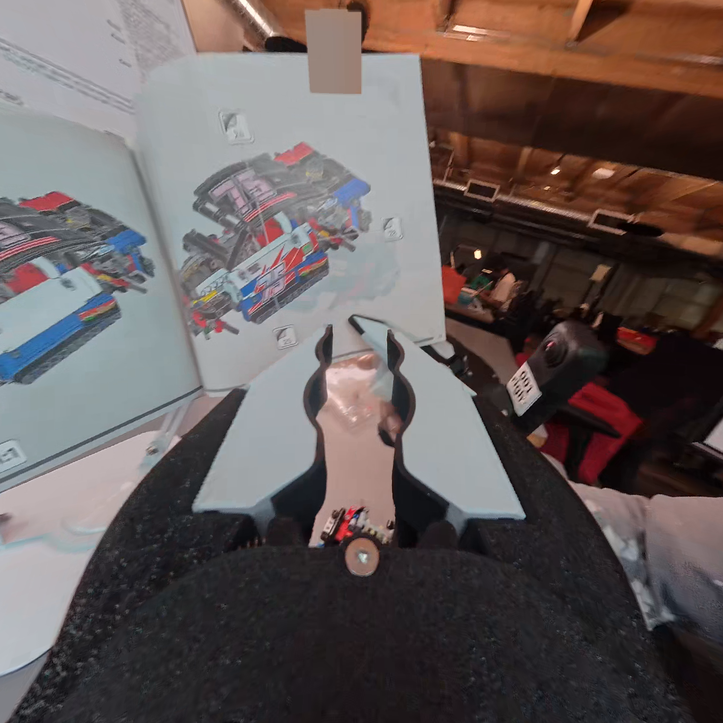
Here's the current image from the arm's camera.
Query: the depth at the surface at (619, 87)?
Result: 277.3 cm.
Query: Nearer to camera: the surface at (681, 93), or the surface at (702, 440)?
Result: The surface at (702, 440).
Query: What distance separates the surface at (345, 530) from the camera?
Result: 34.3 cm.
Query: How far is the surface at (702, 440) from the surface at (681, 93)?
Result: 389.5 cm.
